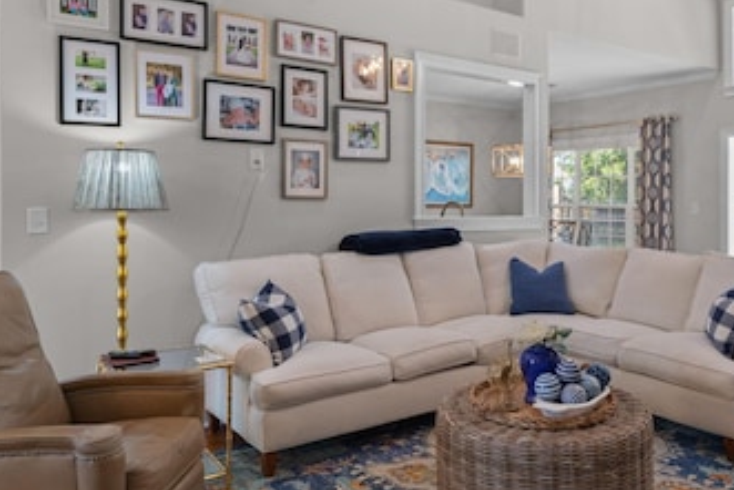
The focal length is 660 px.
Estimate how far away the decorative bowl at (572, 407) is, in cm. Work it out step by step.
Endpoints: (533, 407), (612, 393)
Real size: about 29.7 cm
Apparent size = sqrt((612 - 533)^2 + (407 - 393)^2) = 80 px
Distance from the camera = focal length * real size / apparent size = 660 * 29.7 / 80 = 245.0 cm
